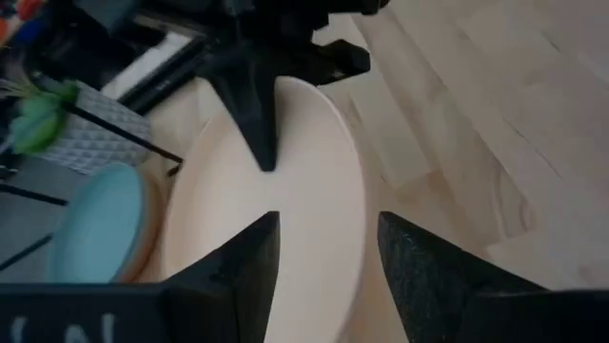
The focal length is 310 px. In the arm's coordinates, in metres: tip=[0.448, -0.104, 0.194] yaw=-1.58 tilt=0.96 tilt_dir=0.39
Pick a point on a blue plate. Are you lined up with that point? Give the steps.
Blue plate: pixel (93, 249)
Spot straight below the gripper: (430, 296)
Error right in the image ~ -0.420 m
Error up in the image ~ 0.078 m
Image right, in the arm's axes = (cos(yaw), sin(yaw)) = (cos(-1.58), sin(-1.58)) = (-0.009, -1.000)
Image up, in the arm's axes = (-sin(yaw), cos(yaw)) = (1.000, -0.009)
Move = error right * image right + error up * image up = -0.420 * (-0.009, -1.000) + 0.078 * (1.000, -0.009) = (0.082, 0.419) m
Goal = tip + move = (0.448, -0.104) + (0.082, 0.419) = (0.530, 0.315) m
Length of the move = sqrt(0.082**2 + 0.419**2) = 0.427 m
Lined up (within 0.02 m)? 0.427 >= 0.02, so no
